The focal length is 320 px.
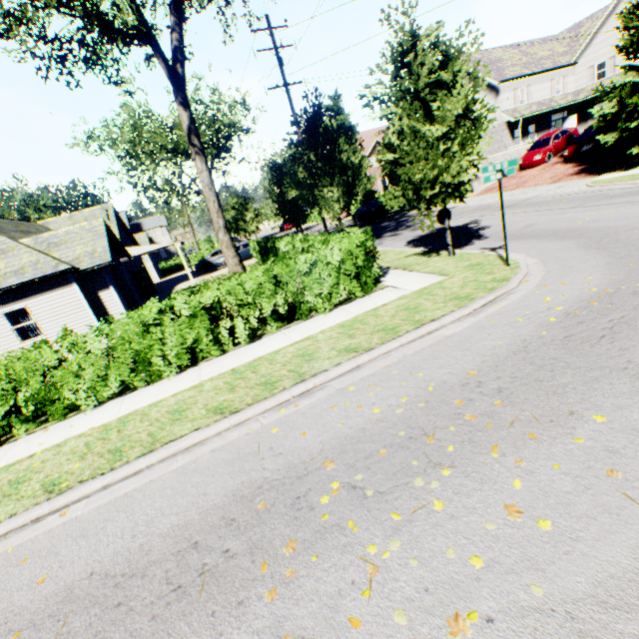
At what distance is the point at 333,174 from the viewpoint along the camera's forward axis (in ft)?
53.7

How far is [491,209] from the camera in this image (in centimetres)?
1711

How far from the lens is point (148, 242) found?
3778 cm

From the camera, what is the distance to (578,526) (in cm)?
254

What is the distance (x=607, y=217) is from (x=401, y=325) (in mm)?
8455

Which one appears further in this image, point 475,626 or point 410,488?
point 410,488

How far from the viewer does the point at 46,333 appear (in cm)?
1453

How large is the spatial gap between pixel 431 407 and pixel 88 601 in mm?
4267

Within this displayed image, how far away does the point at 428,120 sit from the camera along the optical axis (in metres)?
8.81

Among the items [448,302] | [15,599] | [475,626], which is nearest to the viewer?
[475,626]

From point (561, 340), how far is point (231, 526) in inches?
204

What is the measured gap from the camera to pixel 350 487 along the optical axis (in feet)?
11.4

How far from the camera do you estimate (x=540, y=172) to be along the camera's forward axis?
888 inches

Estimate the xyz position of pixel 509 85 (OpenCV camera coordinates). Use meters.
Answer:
(18.25, -22.47, 30.66)

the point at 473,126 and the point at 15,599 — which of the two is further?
the point at 473,126

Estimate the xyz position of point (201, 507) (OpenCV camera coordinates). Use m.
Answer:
(-1.43, 2.27, 3.85)

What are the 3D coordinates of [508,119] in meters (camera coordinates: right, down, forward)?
(18.17, -19.23, 30.69)

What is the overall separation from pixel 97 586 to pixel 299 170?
1668 cm

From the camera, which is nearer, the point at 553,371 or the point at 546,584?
the point at 546,584

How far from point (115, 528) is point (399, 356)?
4.77m

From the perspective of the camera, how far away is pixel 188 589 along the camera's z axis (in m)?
2.97

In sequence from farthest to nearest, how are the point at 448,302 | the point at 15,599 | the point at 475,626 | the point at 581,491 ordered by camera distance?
1. the point at 448,302
2. the point at 15,599
3. the point at 581,491
4. the point at 475,626

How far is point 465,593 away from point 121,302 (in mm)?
17487
